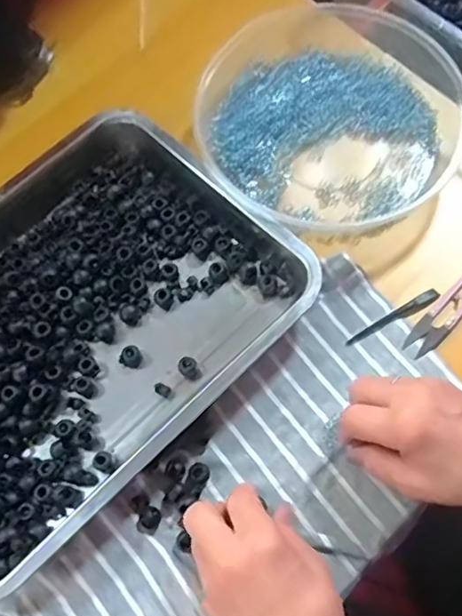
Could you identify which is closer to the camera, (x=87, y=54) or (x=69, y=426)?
(x=69, y=426)

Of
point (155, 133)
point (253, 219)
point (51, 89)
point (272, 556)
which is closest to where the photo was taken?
point (272, 556)

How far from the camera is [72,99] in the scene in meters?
0.570

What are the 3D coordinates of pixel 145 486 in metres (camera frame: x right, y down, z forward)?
(-0.064, 0.134, 0.411)

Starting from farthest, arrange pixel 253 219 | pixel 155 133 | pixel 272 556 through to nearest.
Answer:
1. pixel 155 133
2. pixel 253 219
3. pixel 272 556

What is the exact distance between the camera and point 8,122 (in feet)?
1.849

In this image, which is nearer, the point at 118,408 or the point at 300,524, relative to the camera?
the point at 300,524

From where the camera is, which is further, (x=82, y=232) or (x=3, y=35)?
(x=3, y=35)

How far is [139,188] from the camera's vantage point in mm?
508

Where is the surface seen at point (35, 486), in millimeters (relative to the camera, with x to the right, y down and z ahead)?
(-141, 130, 403)

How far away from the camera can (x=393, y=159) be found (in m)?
0.507

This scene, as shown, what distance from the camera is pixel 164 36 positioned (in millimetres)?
577

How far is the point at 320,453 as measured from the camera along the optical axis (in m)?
0.411

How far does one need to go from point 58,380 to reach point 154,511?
0.414ft

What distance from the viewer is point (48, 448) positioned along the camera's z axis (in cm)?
41.8

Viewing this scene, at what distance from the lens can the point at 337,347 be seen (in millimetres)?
445

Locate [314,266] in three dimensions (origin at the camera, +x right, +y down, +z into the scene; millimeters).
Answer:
(64, -31, 432)

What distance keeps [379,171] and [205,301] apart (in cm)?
19.3

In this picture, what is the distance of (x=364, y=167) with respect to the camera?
0.507 m

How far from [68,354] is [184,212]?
152 millimetres

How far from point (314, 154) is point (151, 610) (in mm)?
395

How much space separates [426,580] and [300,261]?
0.370m

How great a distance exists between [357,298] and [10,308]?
276 mm
